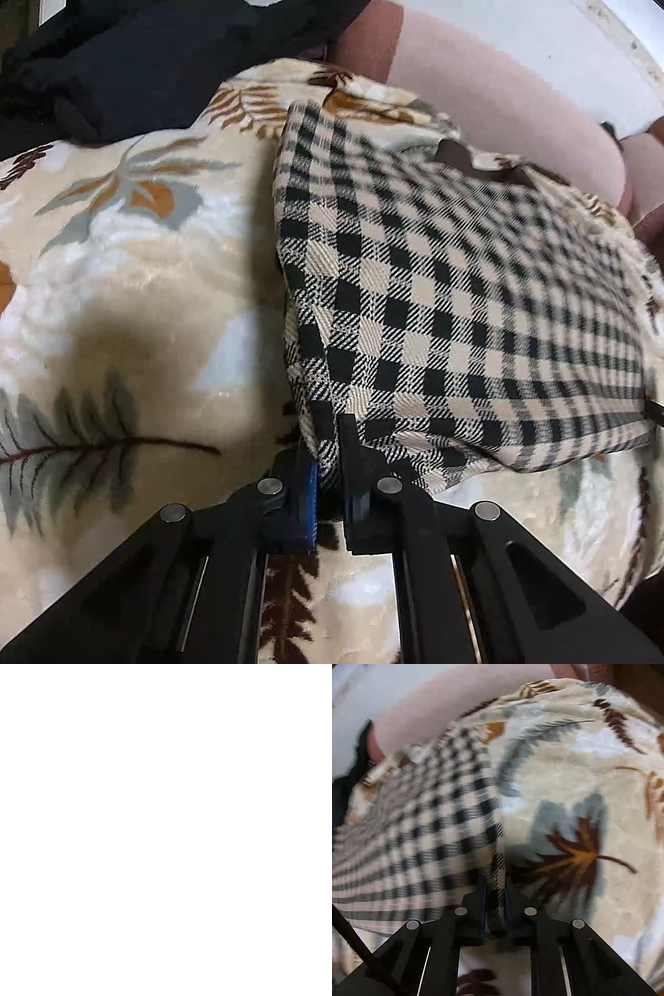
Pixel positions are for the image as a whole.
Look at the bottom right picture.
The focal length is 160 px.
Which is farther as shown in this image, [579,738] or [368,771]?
[368,771]

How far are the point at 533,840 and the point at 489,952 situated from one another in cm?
11.3

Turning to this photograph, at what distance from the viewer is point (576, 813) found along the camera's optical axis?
14.1cm

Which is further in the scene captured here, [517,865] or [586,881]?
[517,865]

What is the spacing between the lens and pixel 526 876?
0.133 m

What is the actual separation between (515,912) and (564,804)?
118mm

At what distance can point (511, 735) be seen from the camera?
9.40 inches

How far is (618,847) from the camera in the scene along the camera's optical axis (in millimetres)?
108

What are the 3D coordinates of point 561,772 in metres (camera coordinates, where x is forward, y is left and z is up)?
(0.166, -0.075, 0.069)

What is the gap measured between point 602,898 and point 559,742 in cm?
20.0

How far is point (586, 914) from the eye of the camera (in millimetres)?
96

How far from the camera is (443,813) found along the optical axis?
0.177m

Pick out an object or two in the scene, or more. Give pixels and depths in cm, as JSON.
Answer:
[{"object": "leaf blanket", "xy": [597, 779], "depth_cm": 14.1}]

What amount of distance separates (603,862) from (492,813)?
0.375 ft

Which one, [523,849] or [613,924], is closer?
[613,924]

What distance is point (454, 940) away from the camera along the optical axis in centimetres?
5.7

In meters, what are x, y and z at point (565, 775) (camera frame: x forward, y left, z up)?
(0.163, -0.078, 0.064)

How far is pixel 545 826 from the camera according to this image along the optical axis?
14.9 centimetres
